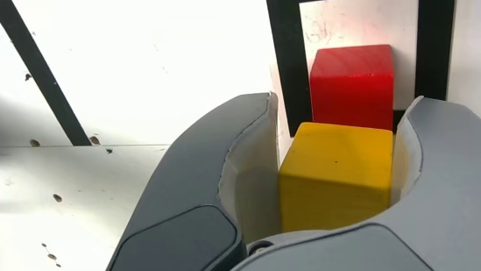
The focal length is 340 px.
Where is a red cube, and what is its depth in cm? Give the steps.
Pixel: (351, 86)
Opposite edges: (310, 87), (394, 87)
Span in pixels = 394 − 310 = 84 px
True span ≈ 4.0 cm
Distance from the camera = focal length × true span / span in pixels = 340 × 4.0 / 84 = 16.2 cm
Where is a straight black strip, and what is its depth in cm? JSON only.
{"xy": [36, 66], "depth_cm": 24.9}
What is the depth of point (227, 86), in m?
0.225
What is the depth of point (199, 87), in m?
0.230
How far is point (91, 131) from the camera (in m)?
0.274
